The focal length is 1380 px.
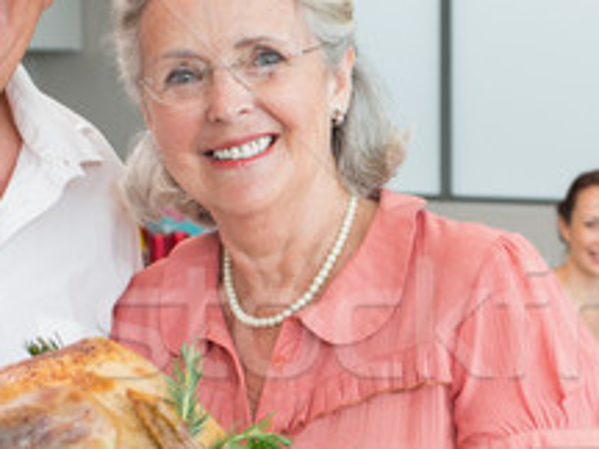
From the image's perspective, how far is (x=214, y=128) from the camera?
4.97 feet

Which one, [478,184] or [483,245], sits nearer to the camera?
[483,245]

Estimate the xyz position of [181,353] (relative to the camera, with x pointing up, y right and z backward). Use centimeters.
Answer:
(-14, -13, -155)

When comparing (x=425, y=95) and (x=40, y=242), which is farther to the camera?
(x=425, y=95)

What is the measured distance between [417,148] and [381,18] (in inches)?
29.9

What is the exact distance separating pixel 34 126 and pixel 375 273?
484 mm

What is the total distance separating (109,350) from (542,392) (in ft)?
1.42

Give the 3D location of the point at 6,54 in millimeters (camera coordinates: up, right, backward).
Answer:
(190, -325, -1633)

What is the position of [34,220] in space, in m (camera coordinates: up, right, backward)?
(0.00, -0.31, -1.73)

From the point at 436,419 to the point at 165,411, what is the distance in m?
0.30

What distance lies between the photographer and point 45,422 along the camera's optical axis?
50.1 inches

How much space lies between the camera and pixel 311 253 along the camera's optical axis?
1596 millimetres

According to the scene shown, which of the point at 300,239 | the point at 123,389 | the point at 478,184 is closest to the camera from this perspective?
the point at 123,389

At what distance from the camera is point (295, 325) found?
5.05ft

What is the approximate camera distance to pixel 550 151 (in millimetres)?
7317

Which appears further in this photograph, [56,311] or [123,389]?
[56,311]

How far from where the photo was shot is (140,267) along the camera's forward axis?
1.88 meters

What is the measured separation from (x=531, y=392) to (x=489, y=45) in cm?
622

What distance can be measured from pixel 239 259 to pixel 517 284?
0.34m

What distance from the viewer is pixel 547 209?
7286mm

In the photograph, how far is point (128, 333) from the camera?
5.54 feet

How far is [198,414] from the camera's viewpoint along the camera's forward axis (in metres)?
1.39

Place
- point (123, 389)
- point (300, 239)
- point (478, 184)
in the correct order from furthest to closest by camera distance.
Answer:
point (478, 184) → point (300, 239) → point (123, 389)
